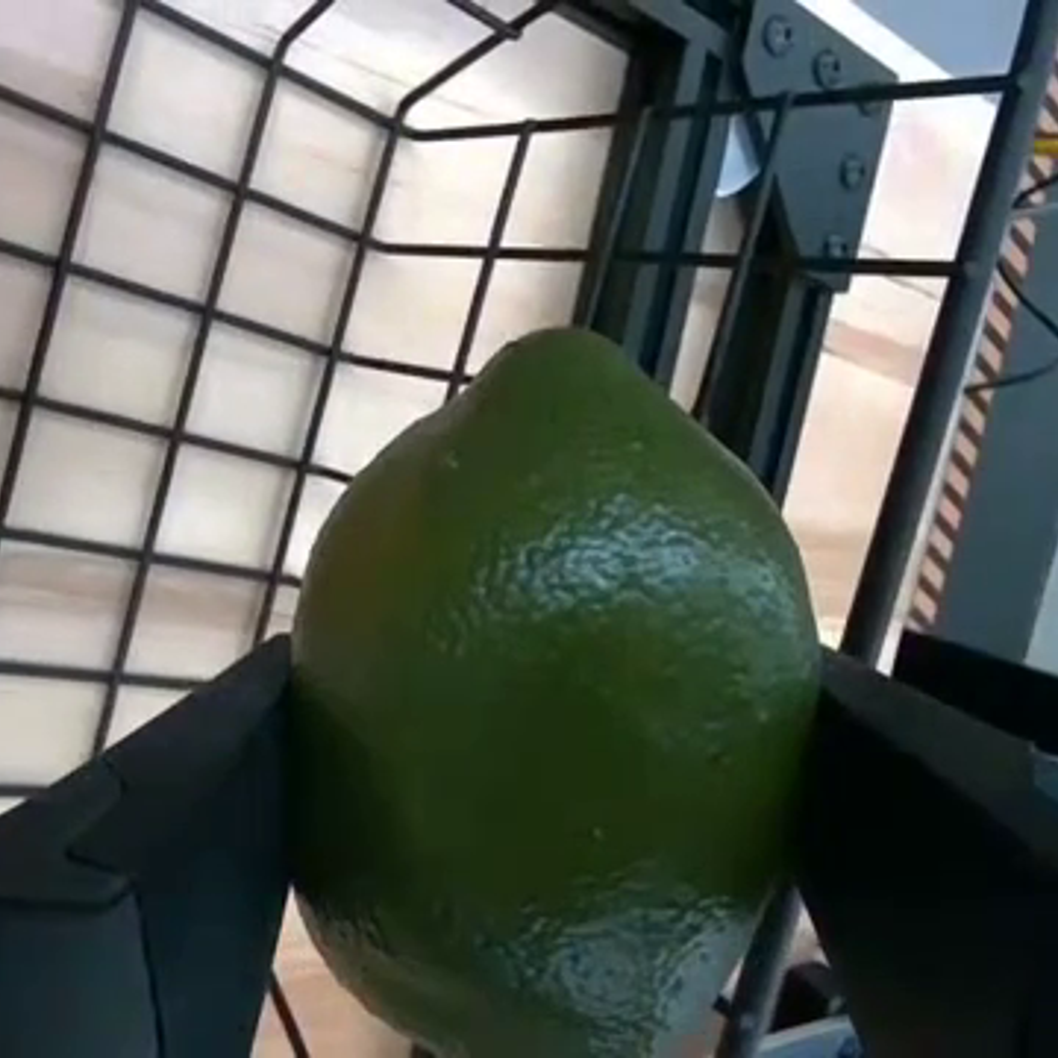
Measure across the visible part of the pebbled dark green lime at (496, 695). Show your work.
Real span ≈ 4.8 cm
Edge pixels: (295, 695), (812, 695)
Span in the image = 812 - 295 = 517 px
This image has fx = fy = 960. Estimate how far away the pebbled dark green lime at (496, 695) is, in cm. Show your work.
Depth = focal length * real span / span in the image = 960 * 4.8 / 517 = 8.9 cm
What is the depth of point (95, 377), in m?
0.182
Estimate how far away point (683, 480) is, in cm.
8.8
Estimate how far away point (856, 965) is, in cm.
8.3
